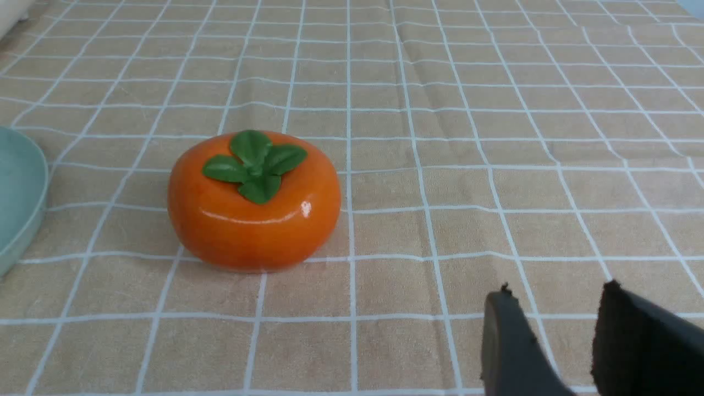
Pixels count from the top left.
width of the orange persimmon near (253, 200) - 8.7 cm
the orange persimmon near (253, 200) camera range - 24.1 cm
